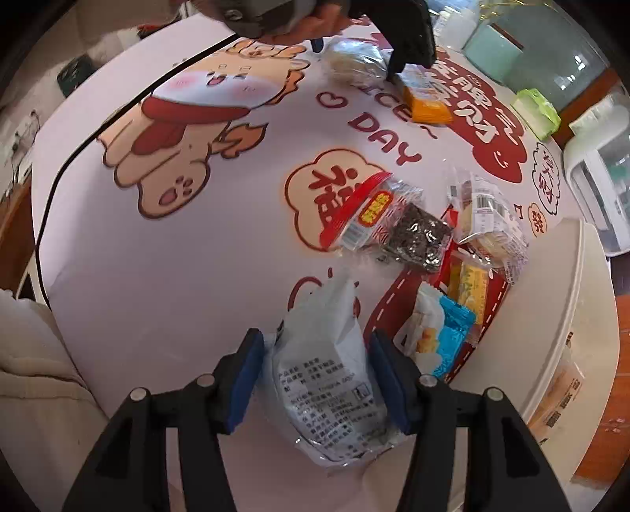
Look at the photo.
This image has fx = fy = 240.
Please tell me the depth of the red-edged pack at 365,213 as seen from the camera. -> 6.1 inches
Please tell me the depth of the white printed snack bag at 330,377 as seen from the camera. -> 3.5 inches
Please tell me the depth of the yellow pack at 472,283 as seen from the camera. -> 5.8 inches
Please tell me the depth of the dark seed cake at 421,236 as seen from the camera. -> 5.8 inches
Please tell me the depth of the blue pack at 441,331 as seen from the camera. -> 5.1 inches
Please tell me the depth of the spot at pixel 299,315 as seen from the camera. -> 4.2 inches
